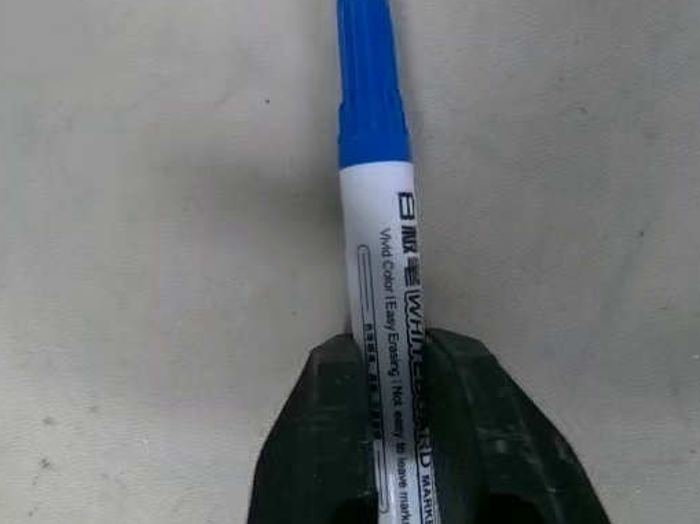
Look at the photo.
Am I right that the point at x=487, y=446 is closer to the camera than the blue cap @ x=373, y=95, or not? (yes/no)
yes
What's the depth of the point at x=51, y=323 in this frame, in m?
Along the camera's viewing axis, the point at x=51, y=323 is 0.110 m out.
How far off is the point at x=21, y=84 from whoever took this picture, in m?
Along the camera's viewing axis, the point at x=21, y=84 is 0.109 m out.
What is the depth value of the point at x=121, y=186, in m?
The point at x=121, y=186 lies at roughly 0.107 m from the camera.
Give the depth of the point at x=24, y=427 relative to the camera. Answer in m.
The point at x=24, y=427 has a depth from the camera of 0.111 m.
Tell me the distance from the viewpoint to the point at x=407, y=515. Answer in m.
The z-distance from the camera to the point at x=407, y=515 is 0.095 m.
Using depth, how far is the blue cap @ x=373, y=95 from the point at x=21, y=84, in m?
The real-world distance between the blue cap @ x=373, y=95 and the point at x=21, y=84 is approximately 0.072 m.
